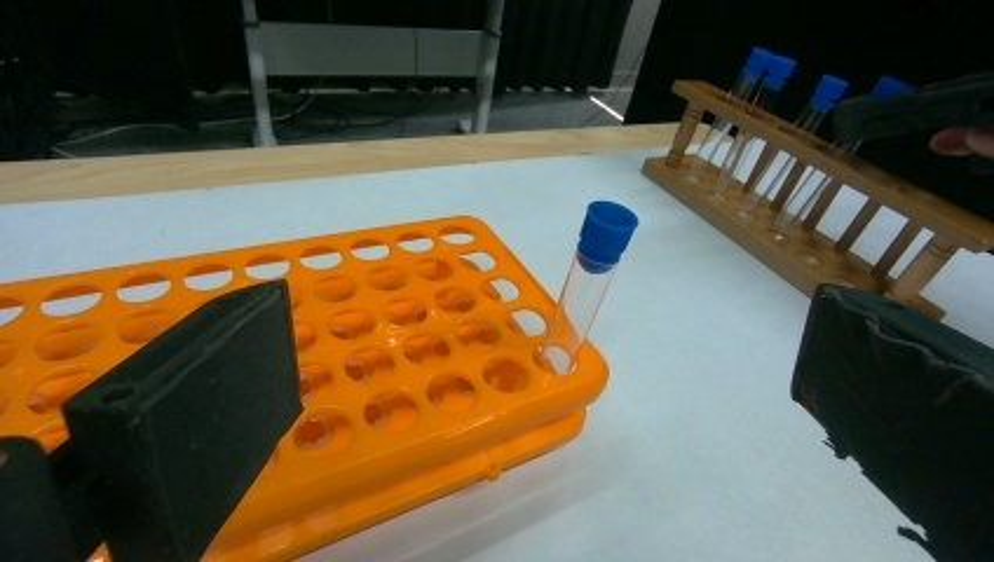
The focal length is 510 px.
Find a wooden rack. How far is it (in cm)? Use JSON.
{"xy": [812, 261], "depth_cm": 36.8}
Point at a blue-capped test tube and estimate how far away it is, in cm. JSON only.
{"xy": [613, 221], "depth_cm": 15.6}
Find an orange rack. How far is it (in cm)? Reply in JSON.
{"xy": [437, 403], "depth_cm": 17.9}
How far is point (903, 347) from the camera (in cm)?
6.7
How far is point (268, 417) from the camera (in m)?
0.08
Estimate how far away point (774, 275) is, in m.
0.37
